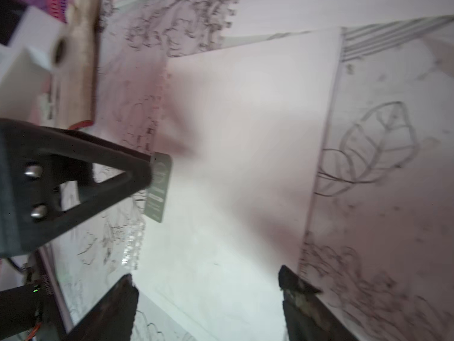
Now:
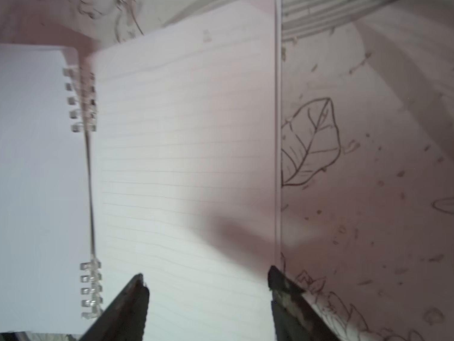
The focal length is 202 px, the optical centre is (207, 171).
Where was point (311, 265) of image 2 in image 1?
[389, 264]
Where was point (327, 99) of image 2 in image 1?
[397, 103]
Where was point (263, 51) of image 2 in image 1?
[330, 68]
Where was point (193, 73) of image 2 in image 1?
[263, 91]
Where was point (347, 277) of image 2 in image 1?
[435, 278]
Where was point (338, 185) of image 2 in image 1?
[415, 180]
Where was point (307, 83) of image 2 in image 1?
[375, 90]
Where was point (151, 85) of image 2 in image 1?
[224, 103]
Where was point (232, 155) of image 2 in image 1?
[299, 157]
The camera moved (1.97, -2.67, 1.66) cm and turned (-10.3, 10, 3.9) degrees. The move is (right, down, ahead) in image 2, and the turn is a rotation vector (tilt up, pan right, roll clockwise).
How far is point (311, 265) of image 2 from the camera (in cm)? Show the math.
In image 1: (389, 264)
Lens distortion: small, but non-square pixels can throw off triangulation
Estimated depth ≈ 10.2 cm
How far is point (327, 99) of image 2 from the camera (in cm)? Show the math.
In image 1: (397, 103)
Lens distortion: small, but non-square pixels can throw off triangulation
Estimated depth ≈ 9.4 cm
